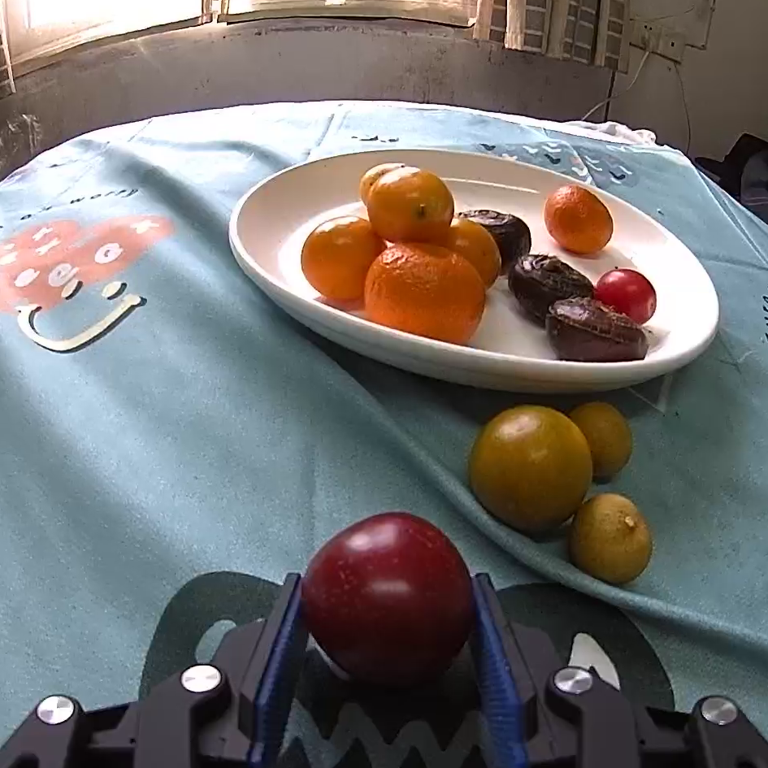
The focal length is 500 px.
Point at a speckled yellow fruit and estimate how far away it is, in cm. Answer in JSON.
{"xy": [609, 531], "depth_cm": 13.2}
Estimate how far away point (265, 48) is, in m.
0.759
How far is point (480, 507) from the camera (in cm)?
15.1
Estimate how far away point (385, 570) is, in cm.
9.9
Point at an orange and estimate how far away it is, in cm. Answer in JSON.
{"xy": [423, 288], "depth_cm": 17.0}
